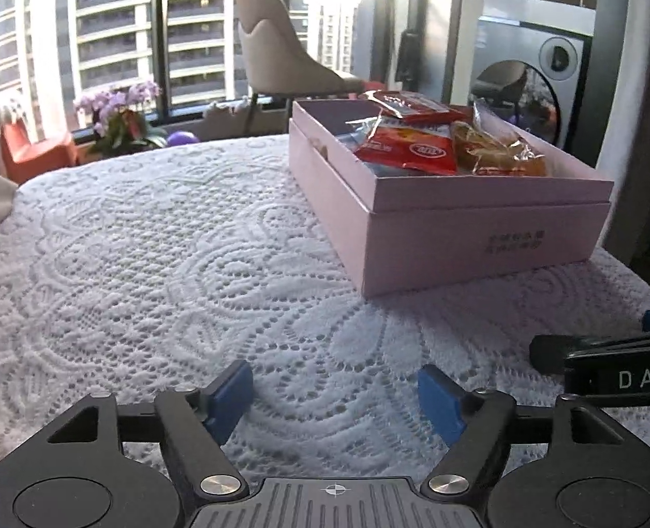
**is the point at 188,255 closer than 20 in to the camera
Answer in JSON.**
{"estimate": true}

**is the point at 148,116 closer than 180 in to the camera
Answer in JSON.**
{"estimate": true}

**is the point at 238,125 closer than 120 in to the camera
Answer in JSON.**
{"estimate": true}

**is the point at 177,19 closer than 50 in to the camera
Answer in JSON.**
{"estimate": false}

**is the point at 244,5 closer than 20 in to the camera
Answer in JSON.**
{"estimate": false}

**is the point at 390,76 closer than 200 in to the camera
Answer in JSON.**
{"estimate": true}

